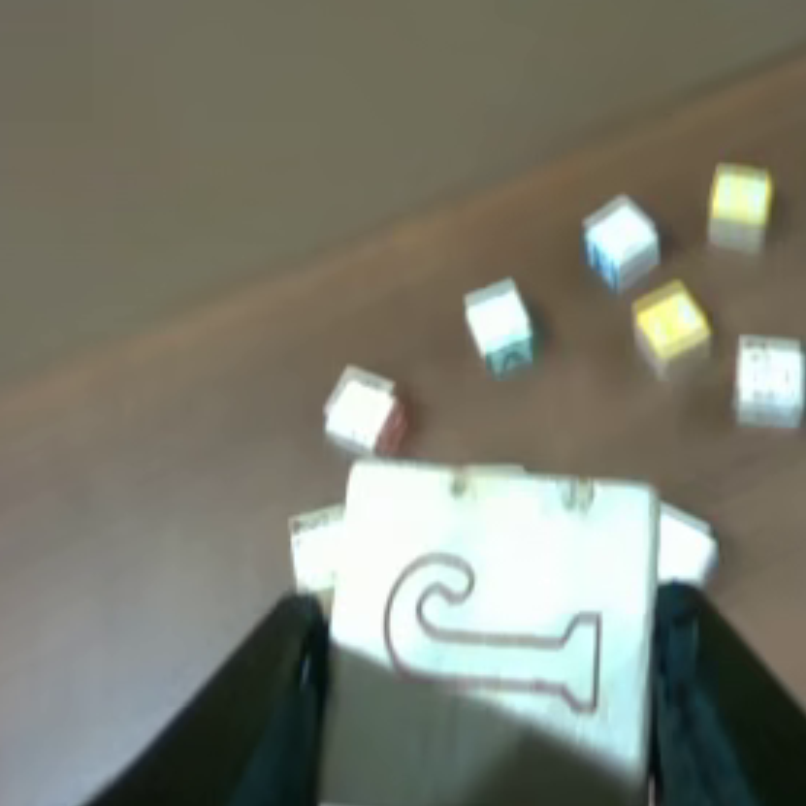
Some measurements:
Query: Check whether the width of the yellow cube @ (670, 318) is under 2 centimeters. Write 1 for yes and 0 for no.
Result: 0
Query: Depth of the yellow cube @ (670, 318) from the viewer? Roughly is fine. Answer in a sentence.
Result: As far as I can tell, the yellow cube @ (670, 318) is 49 centimeters from the camera.
